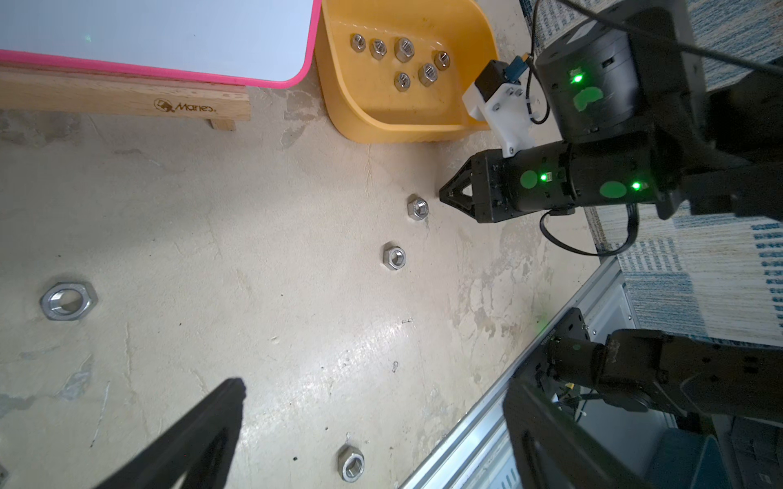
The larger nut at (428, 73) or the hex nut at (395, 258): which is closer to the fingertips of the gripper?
hex nut
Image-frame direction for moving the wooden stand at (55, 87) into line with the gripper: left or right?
right
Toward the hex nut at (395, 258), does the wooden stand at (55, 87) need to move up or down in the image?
down
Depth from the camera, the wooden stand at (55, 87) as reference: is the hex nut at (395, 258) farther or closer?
farther
